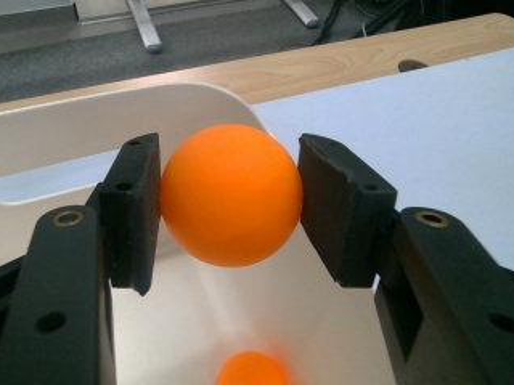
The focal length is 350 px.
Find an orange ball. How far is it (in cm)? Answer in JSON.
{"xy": [251, 368], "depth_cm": 21.2}
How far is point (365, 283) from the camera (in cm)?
8.9
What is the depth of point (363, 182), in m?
0.082
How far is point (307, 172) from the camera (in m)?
0.107
